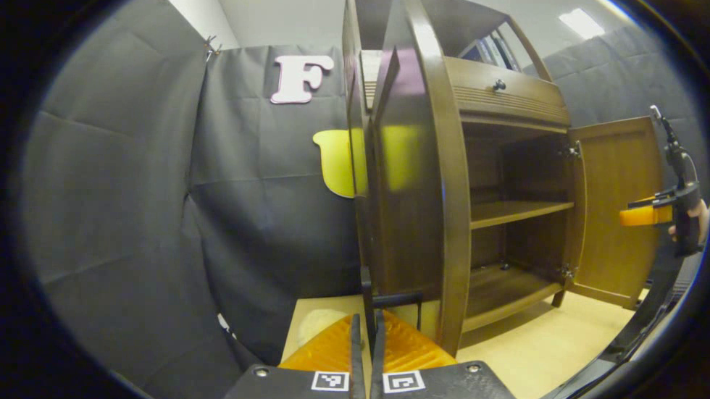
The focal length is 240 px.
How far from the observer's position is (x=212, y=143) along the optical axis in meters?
0.810

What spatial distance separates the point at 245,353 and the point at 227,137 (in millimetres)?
1075

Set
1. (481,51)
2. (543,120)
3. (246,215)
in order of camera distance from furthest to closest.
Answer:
1. (246,215)
2. (481,51)
3. (543,120)

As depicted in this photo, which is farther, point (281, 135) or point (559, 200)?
point (281, 135)

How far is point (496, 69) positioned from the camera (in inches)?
15.79

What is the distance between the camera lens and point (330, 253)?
0.923m

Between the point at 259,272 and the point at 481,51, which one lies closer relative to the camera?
the point at 481,51

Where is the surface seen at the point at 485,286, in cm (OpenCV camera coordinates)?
(42.7, 32.8, 62.5)

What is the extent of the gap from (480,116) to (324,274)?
853mm

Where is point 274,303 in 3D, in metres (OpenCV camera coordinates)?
(-0.355, 0.514, 0.871)

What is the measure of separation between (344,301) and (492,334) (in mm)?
577

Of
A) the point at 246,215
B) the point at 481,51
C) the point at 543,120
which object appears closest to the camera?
the point at 543,120

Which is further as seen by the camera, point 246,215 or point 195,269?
point 246,215

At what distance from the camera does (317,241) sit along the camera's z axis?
91.4cm

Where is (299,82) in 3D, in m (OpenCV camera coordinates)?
(-0.268, -0.624, 0.946)

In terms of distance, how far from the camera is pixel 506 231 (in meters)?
0.795

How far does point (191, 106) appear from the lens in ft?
2.329

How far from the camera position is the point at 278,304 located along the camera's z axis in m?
0.877

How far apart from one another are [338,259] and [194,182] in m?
0.701

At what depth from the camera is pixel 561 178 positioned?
490 mm

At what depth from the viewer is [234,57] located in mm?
868

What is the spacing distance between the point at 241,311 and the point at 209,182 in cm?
63.5

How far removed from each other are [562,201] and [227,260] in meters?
1.217
